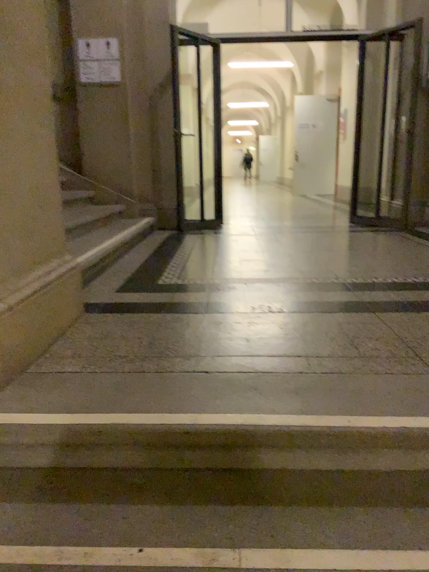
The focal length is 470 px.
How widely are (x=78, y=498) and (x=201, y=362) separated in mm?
616

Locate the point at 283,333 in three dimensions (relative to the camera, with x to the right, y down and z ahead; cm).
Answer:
(29, 22, 198)

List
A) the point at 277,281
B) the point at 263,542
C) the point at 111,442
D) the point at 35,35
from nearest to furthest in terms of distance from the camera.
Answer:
1. the point at 263,542
2. the point at 111,442
3. the point at 35,35
4. the point at 277,281

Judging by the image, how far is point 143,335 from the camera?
198 cm

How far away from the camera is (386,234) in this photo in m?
4.38

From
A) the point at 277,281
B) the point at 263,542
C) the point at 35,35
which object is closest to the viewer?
the point at 263,542

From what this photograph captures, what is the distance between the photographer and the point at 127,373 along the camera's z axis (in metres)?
1.62

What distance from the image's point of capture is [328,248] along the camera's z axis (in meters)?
3.90

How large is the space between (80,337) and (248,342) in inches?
27.3

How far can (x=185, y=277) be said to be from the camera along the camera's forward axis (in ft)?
10.0

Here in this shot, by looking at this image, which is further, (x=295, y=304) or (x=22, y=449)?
(x=295, y=304)

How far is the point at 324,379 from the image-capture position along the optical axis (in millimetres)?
1545

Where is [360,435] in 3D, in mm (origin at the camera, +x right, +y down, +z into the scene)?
(392, 418, 1271)

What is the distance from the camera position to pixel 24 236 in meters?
1.75

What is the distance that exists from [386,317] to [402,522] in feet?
3.77

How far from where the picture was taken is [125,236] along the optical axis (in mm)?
4027

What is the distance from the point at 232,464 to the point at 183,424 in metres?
0.20

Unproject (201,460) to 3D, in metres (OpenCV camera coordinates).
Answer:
(-0.04, 0.52, 1.36)

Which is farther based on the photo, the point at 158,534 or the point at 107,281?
the point at 107,281

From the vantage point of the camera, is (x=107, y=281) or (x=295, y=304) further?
(x=107, y=281)

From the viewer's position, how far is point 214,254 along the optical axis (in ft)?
12.4

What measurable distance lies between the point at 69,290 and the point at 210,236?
2.57m

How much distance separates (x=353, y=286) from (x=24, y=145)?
1.87 m
